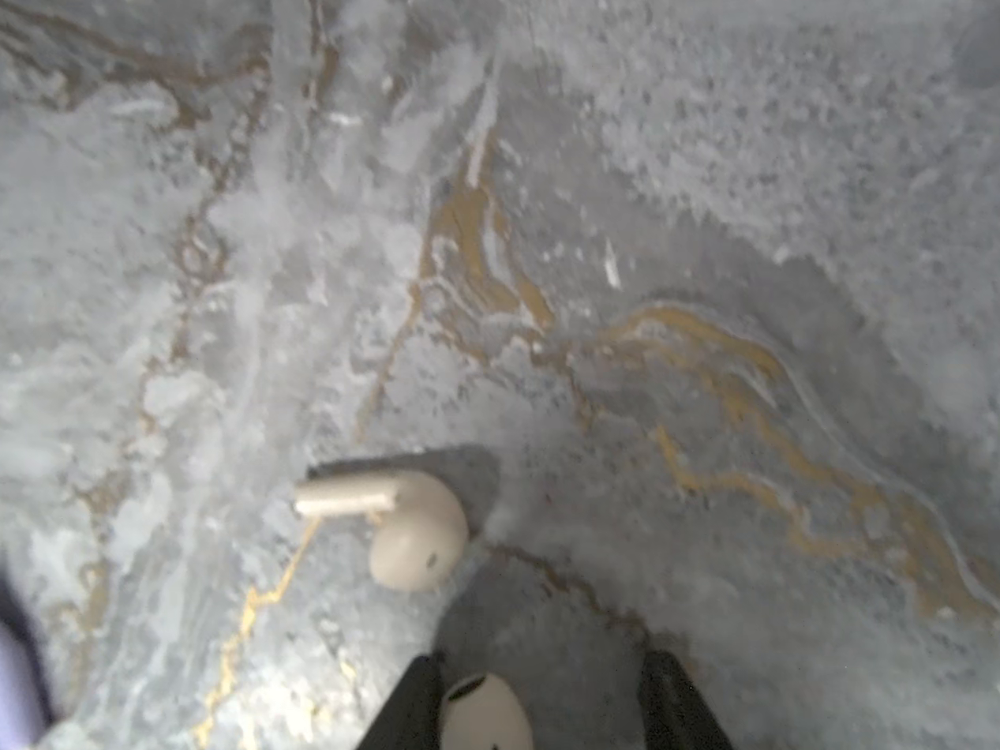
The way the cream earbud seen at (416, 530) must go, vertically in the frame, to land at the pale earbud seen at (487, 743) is down.
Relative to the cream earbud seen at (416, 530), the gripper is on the right.
